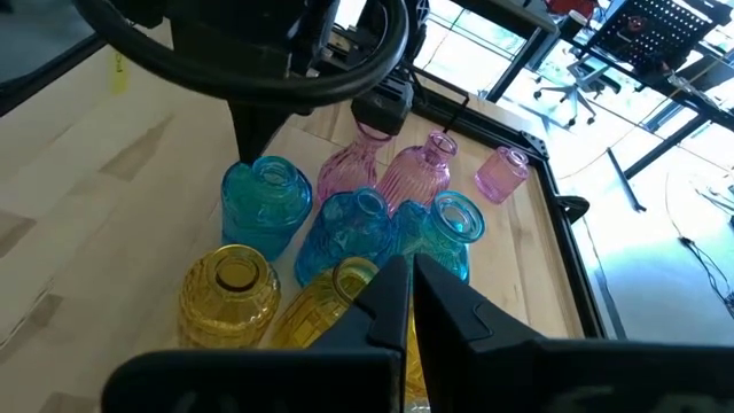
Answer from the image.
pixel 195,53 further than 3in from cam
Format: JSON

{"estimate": true}

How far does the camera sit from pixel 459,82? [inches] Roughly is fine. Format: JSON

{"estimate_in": 115}

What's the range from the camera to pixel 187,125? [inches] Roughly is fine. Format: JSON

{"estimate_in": 18}

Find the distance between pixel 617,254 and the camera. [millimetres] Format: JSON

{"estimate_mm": 2364}

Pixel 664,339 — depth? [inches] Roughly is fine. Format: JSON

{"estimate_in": 79}

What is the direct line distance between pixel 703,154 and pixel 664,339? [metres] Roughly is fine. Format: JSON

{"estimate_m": 2.57}

